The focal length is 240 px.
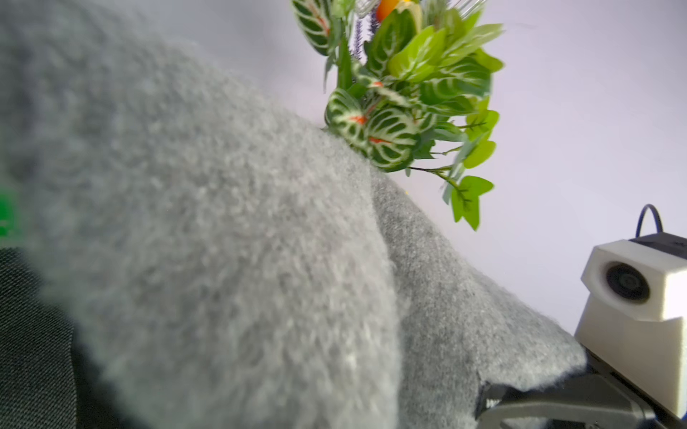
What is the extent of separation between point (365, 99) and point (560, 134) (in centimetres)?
52.7

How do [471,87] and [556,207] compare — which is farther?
[556,207]

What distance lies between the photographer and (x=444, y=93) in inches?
7.07

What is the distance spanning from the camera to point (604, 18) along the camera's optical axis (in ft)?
1.578

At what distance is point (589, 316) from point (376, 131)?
20.3cm

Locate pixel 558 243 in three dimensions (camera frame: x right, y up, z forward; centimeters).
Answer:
(48.2, -6.7, 52.8)

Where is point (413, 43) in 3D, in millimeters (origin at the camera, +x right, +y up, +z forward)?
(49, 104, 159)

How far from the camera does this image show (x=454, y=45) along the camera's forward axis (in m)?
0.170

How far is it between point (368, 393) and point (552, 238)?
64.1 centimetres

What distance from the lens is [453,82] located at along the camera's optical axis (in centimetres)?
17.6

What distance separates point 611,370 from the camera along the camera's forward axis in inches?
6.18

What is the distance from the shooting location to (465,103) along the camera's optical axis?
0.592ft

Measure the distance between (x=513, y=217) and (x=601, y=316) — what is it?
413 millimetres

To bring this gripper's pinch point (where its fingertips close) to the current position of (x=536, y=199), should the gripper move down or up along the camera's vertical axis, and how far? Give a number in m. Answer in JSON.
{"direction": "up", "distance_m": 0.074}

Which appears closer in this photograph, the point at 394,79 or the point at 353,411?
the point at 353,411

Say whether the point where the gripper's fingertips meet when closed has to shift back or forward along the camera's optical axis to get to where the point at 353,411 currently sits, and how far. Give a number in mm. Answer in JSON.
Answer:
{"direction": "back", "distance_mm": 35}

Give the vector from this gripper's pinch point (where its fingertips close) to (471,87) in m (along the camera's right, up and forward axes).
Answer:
(0.094, 0.134, 0.077)

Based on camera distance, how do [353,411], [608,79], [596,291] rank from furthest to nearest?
[608,79], [596,291], [353,411]

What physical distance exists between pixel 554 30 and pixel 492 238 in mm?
410

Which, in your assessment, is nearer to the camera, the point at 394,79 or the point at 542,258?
the point at 394,79

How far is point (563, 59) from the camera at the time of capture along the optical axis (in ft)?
1.591

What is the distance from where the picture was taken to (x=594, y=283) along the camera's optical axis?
0.161 m

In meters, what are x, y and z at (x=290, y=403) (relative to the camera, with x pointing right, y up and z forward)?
(-0.016, -0.057, 0.076)

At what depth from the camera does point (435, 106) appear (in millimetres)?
189

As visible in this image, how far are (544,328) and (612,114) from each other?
2.001 feet

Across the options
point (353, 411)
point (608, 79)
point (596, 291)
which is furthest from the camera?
point (608, 79)

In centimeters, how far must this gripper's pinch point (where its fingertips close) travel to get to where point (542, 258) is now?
62.7
